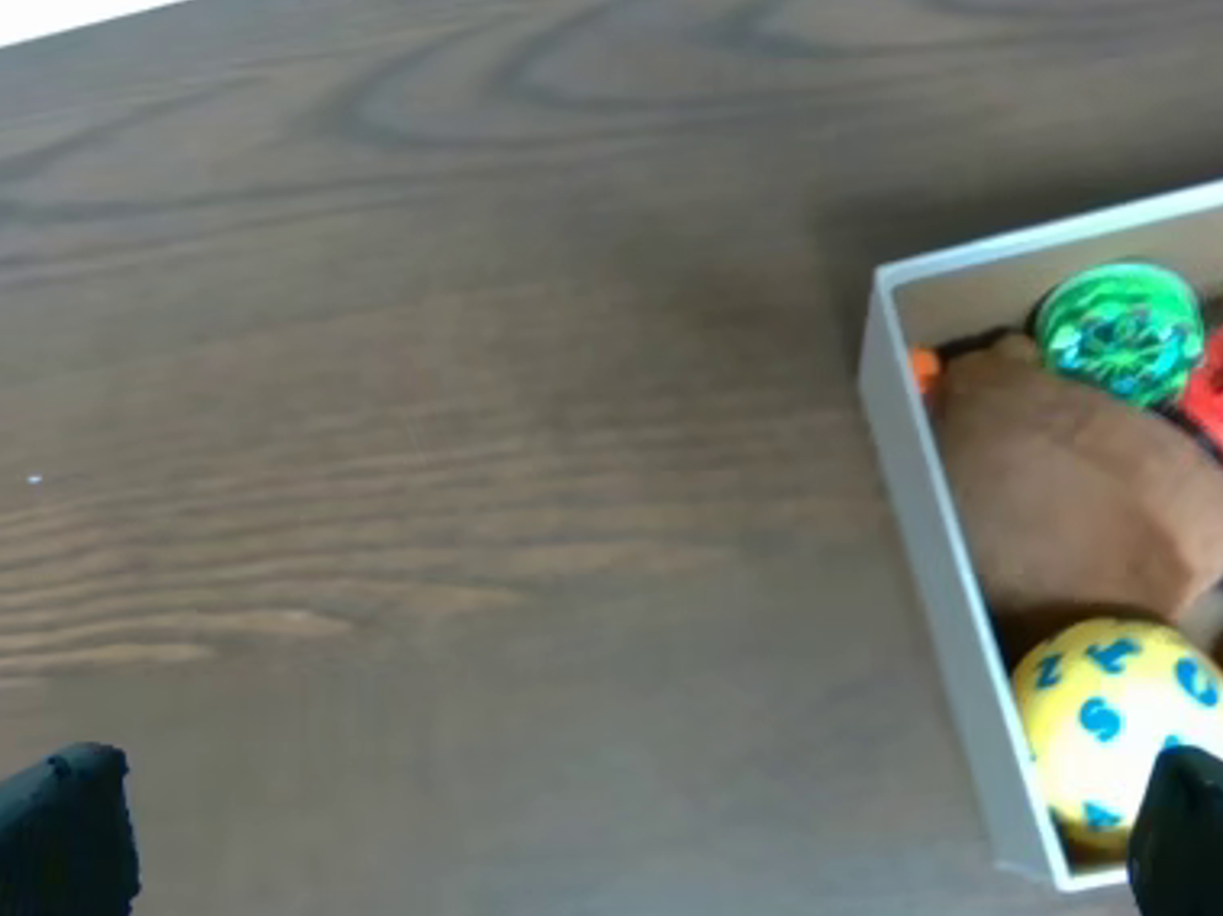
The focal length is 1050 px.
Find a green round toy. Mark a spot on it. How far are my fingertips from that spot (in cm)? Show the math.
Where the fingertips would meet: at (607, 804), depth ≈ 9.5 cm
Green round toy: at (1121, 324), depth ≈ 34.7 cm
Ahead = object depth − fingertip depth = 34.7 − 9.5 = 25.2 cm
Right of the fingertips ≈ 16.8 cm
Down from the fingertips ≈ -7.0 cm
Total distance = √(ahead² + right² + down²) = √(25.2² + 16.8² + (-7.0)²) = 31.1 cm
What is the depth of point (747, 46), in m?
0.487
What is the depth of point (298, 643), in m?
0.427
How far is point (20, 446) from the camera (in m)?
0.479
